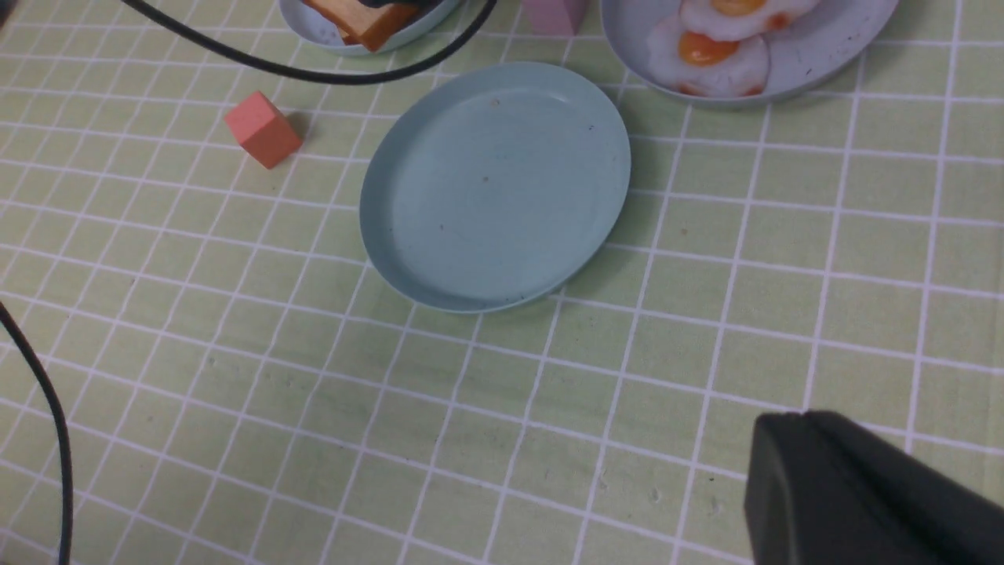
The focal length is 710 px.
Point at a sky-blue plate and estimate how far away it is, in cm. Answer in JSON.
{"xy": [500, 171], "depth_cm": 48.0}
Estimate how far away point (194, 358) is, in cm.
49.8
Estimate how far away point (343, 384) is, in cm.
45.3
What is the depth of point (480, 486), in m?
0.40
